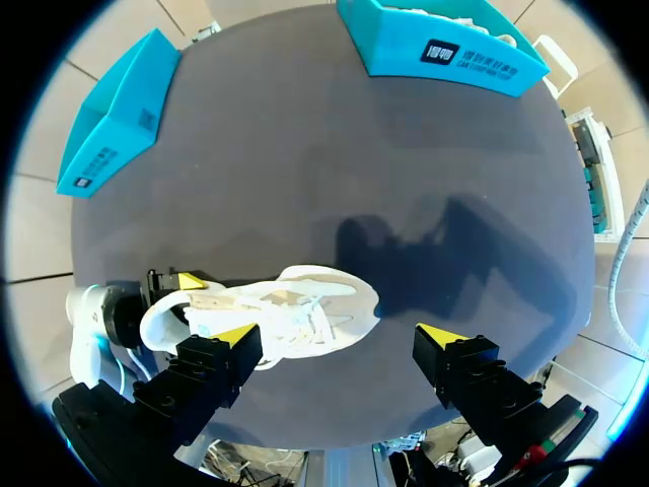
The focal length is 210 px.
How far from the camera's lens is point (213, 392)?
0.170 ft

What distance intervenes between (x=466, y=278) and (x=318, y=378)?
0.859 ft

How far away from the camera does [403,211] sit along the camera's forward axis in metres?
0.266

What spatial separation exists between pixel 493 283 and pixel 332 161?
0.304m

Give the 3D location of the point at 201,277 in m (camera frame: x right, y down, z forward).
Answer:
(-0.203, 0.041, 0.267)

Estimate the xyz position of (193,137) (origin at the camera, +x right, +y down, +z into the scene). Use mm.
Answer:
(-243, -187, 259)

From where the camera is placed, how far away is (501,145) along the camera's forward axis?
26.3cm

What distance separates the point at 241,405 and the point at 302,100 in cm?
51.0

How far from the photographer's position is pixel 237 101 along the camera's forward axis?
25.8 centimetres

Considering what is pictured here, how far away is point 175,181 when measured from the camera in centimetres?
26.1

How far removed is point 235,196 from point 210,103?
0.198 m

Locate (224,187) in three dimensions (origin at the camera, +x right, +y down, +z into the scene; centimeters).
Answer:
(-16.1, -8.8, 26.3)

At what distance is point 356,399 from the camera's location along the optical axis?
274 millimetres

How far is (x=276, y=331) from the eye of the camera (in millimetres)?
181

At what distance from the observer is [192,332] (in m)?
0.172

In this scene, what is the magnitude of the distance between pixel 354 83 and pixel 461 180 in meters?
0.221

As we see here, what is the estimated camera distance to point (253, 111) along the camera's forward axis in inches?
10.20

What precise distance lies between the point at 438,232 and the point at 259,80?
1.230 feet
